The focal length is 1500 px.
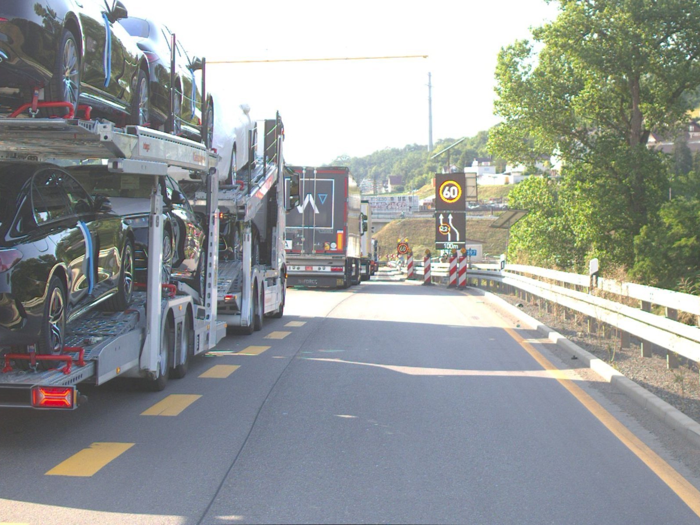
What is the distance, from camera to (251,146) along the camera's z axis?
2285cm

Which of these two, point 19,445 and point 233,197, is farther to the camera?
point 233,197

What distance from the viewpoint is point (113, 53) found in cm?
1201

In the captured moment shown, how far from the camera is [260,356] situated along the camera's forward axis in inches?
749

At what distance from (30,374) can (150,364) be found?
122 inches

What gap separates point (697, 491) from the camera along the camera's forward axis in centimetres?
919

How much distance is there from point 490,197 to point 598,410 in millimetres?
55544

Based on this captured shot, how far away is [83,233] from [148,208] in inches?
136

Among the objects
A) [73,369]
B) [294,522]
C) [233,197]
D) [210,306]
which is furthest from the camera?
[233,197]

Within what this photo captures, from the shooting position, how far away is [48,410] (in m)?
9.87

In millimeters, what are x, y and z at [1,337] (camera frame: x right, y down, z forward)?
(-2662, 568, 11414)

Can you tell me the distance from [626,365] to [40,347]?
8.99 metres

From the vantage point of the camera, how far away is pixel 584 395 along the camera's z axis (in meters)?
14.8

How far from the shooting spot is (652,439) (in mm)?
11583

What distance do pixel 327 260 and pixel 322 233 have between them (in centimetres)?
93

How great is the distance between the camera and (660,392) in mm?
14338

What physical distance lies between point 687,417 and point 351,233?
3671 cm

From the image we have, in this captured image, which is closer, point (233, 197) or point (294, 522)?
point (294, 522)

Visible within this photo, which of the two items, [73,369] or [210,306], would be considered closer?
[73,369]

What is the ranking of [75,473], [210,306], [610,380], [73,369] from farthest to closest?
[210,306]
[610,380]
[73,369]
[75,473]

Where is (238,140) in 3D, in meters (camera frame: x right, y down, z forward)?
(-1.62, -1.75, 21.73)

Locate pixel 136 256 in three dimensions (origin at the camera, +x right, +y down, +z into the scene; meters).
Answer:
(-1.95, -0.06, 13.65)

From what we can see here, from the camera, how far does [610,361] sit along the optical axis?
706 inches
